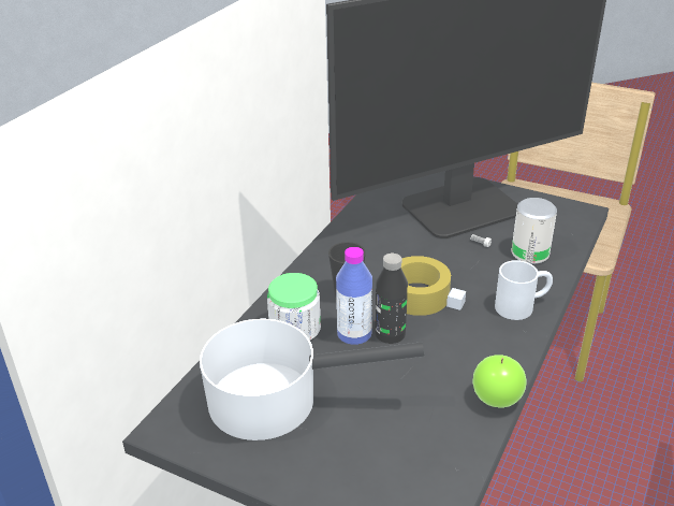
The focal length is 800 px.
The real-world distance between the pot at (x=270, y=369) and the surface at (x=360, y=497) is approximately 29 centimeters.
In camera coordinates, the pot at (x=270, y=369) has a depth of 132 centimeters.
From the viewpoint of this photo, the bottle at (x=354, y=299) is 131 centimeters away.
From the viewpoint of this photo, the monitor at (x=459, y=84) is 153 centimeters away.
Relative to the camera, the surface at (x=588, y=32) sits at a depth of 161 centimeters.
